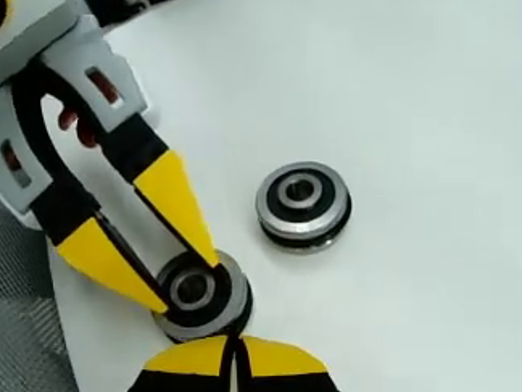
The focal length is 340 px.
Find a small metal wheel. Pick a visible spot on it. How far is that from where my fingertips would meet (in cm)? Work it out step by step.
Where the fingertips would meet: at (246, 323), depth ≈ 12.5 cm
Small metal wheel: at (305, 204), depth ≈ 14.4 cm
Forward = object depth - fingertip depth = 14.4 - 12.5 = 1.9 cm
Right of the fingertips ≈ 2.6 cm
Down from the fingertips ≈ -4.6 cm
Total distance = √(forward² + right² + down²) = √(1.9² + 2.6² + (-4.6)²) = 5.6 cm
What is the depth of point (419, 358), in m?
0.102
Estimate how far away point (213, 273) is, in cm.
13.4
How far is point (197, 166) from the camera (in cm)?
21.1
